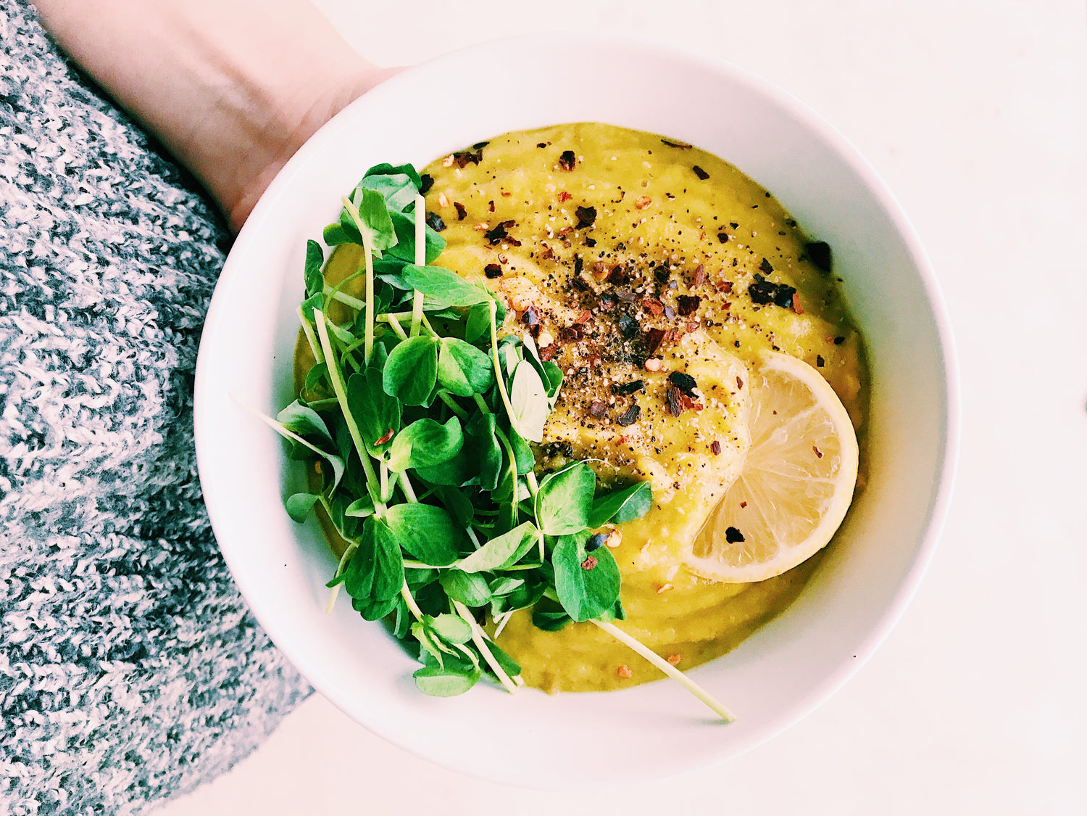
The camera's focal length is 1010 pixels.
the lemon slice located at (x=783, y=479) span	52 mm
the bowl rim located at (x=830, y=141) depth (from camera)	223 mm
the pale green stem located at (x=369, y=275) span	35 mm
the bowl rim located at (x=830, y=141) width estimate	164 mm
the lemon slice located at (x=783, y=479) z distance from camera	241 mm
